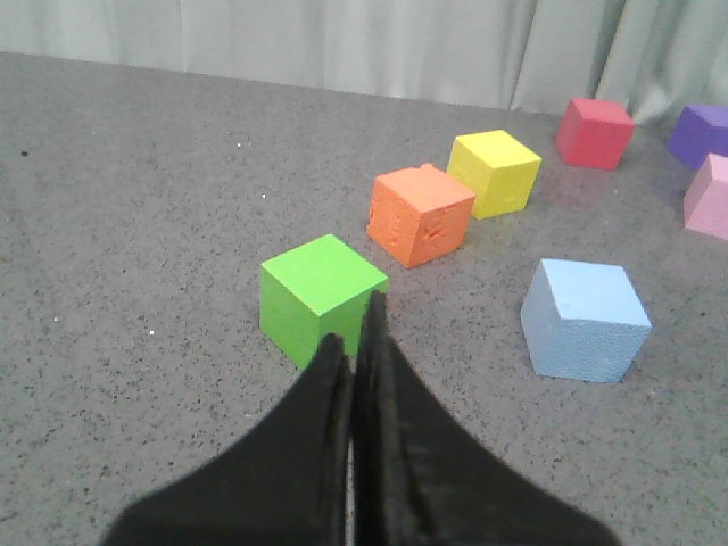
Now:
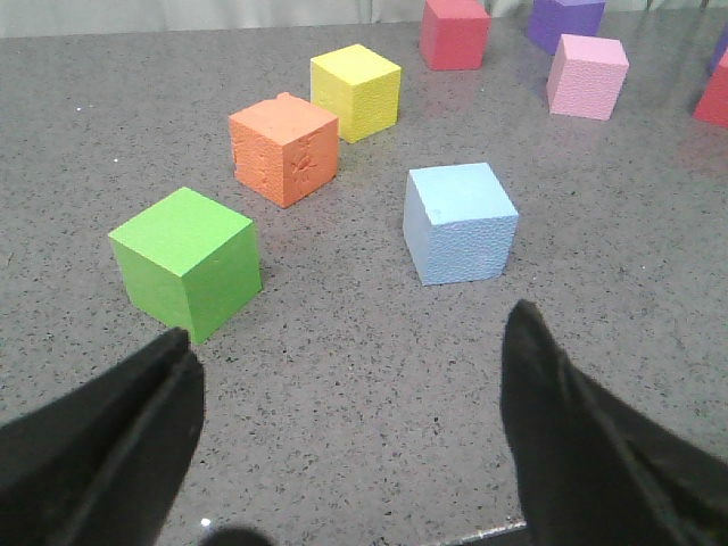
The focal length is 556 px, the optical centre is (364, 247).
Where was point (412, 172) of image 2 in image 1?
[544, 261]
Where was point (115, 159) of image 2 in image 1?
[263, 195]
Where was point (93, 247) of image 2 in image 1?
[234, 270]
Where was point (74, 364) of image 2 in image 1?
[203, 373]
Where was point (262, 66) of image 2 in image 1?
[403, 133]
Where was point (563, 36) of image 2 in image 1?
[710, 156]
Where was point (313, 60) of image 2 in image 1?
[458, 138]
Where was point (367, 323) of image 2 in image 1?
[475, 399]
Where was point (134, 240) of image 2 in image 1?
[283, 274]
